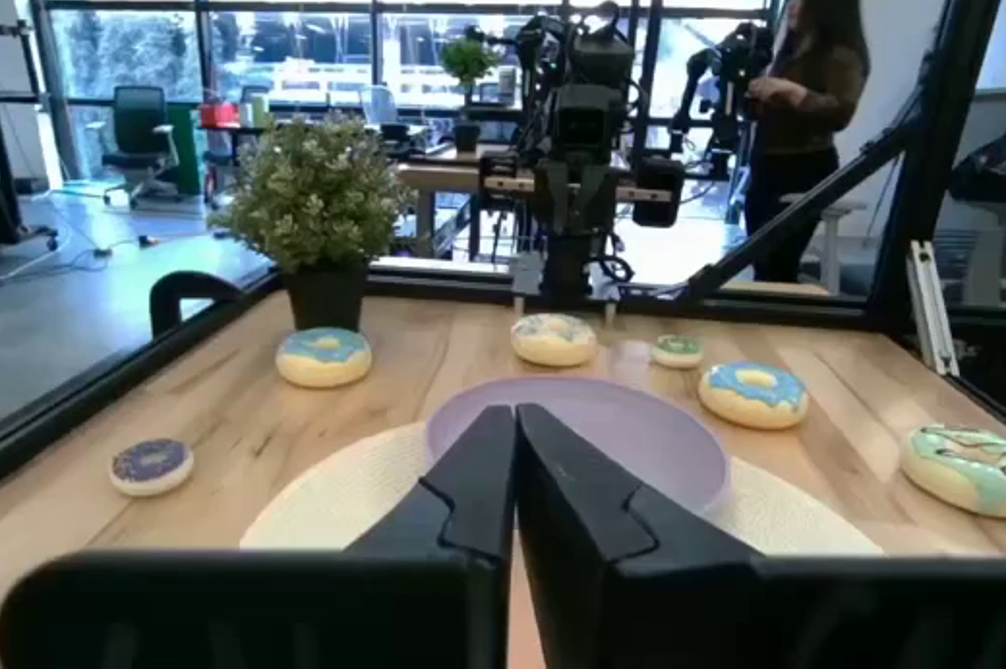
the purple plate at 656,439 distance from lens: 0.454 meters
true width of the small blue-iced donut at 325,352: 0.079 meters
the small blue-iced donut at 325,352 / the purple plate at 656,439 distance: 0.278 meters
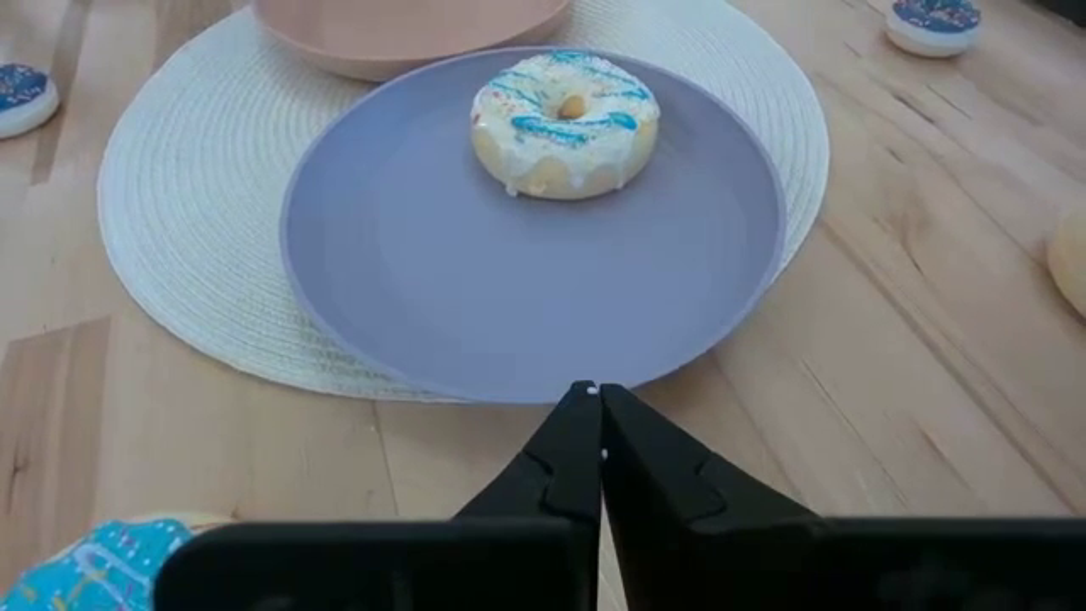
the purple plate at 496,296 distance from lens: 0.211 meters
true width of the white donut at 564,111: 0.078 meters
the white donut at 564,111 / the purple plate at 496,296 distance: 0.096 meters
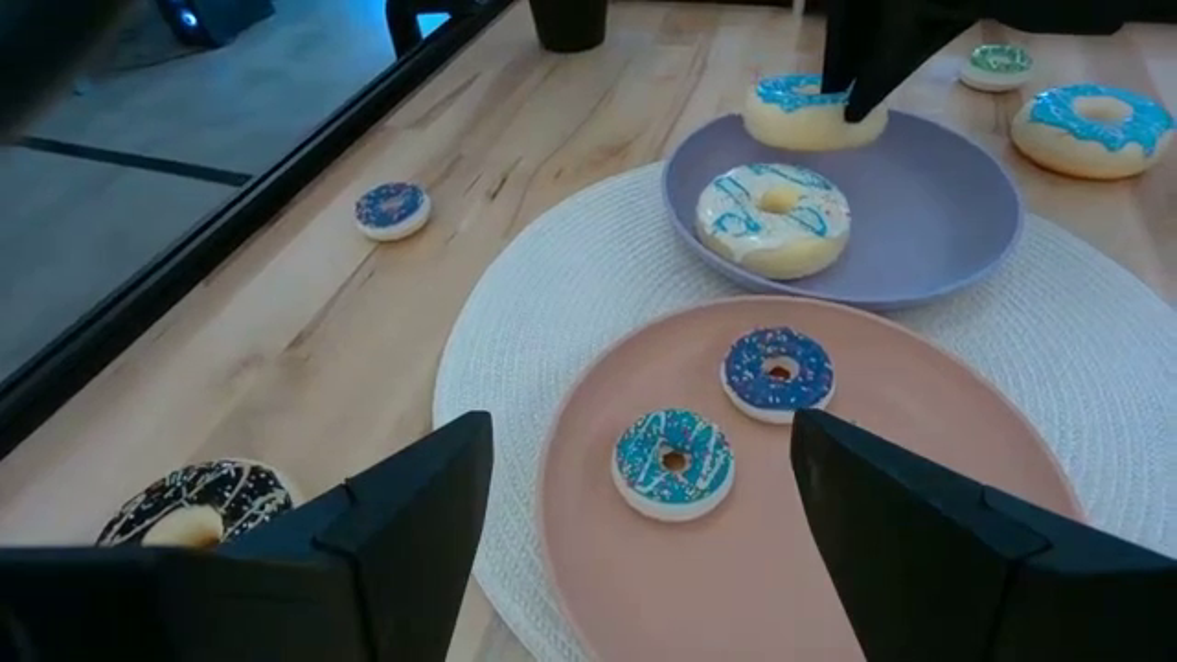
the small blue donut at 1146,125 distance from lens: 0.363 meters
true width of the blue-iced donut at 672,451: 0.047 meters
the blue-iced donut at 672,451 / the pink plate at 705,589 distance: 0.053 meters
